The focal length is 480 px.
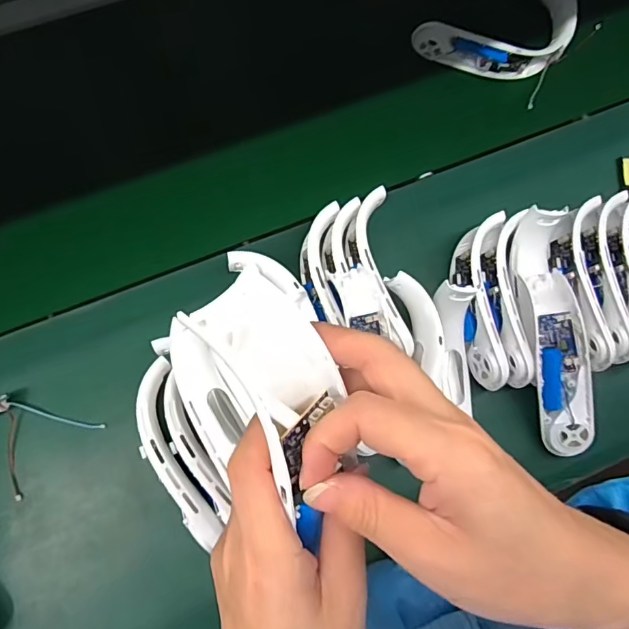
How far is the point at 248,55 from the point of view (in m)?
0.801

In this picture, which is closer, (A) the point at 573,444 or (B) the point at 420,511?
(B) the point at 420,511

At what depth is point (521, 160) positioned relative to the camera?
660 mm

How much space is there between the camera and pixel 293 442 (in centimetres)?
19.2

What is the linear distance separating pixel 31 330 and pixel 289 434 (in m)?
0.454

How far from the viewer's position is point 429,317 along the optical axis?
20.11 inches

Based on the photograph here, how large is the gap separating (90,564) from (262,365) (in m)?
0.424

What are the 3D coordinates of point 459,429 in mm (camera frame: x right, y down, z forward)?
(51, 41, 176)

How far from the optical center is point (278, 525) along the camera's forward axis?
0.192 m

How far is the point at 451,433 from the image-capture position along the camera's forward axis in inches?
6.85

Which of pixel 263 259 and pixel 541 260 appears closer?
pixel 263 259

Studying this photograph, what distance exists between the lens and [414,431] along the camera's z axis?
0.174 m

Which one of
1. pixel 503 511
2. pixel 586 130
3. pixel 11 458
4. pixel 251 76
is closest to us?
pixel 503 511

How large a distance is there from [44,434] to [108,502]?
0.329 feet

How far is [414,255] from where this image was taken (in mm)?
669

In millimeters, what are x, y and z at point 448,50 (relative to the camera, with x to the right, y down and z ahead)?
(178, -353, 632)

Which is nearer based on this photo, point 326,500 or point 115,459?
point 326,500

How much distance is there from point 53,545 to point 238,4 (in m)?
0.811

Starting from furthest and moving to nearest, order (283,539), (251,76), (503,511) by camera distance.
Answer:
(251,76)
(283,539)
(503,511)

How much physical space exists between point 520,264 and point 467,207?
0.481 feet

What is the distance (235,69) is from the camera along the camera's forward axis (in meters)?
0.808

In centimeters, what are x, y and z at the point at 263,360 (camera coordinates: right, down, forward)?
(-2.2, 1.9, 19.9)

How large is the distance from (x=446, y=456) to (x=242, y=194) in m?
0.771
